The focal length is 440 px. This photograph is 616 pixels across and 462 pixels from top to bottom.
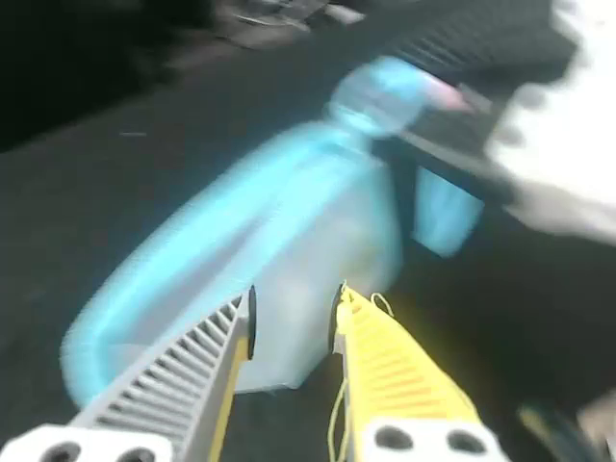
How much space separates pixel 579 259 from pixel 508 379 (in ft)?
0.398

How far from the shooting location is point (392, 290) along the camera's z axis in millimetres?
374

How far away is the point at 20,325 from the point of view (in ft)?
1.380

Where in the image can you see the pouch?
(289, 231)

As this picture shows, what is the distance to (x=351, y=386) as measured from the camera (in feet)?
0.313

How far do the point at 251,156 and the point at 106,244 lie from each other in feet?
0.584

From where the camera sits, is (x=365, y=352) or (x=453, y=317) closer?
(x=365, y=352)

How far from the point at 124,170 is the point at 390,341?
459 mm

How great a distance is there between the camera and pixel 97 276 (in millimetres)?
434

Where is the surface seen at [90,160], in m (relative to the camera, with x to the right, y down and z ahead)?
(-0.246, -0.078, 0.522)

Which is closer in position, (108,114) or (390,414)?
(390,414)

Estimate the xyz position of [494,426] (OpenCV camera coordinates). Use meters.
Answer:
(0.138, 0.141, 0.308)

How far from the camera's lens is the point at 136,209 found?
1.546 feet

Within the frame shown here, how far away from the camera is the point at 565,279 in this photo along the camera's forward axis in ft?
1.163

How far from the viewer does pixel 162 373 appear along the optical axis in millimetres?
99

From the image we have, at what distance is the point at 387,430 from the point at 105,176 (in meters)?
0.496

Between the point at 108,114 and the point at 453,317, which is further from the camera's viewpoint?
the point at 108,114

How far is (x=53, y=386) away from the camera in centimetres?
38.2
